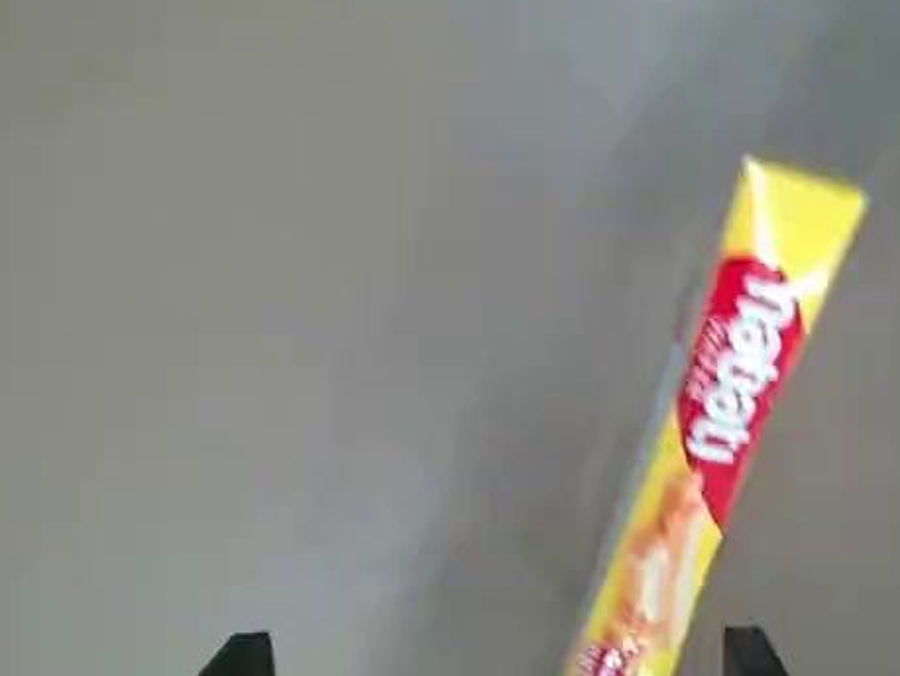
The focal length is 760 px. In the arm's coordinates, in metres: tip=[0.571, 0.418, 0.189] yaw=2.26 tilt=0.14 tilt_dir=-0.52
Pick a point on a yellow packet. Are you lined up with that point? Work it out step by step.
Yellow packet: at (790, 223)
Spot straight below the gripper: (580, 429)
Gap right in the image ~ 0.067 m
Gap up in the image ~ 0.083 m
Image right, in the arm's axes = (cos(yaw), sin(yaw)) = (cos(2.26), sin(2.26)) = (-0.636, 0.772)
Image up, in the arm's axes = (-sin(yaw), cos(yaw)) = (-0.772, -0.636)
Move = gap right * image right + gap up * image up = 0.067 * (-0.636, 0.772) + 0.083 * (-0.772, -0.636) = (-0.107, -0.001) m
Target = tip + move = (0.571, 0.418) + (-0.107, -0.001) = (0.464, 0.417) m
Length of the move = sqrt((-0.107)**2 + (-0.001)**2) = 0.107 m
Lined up (within 0.02 m)? 0.107 >= 0.02, so no
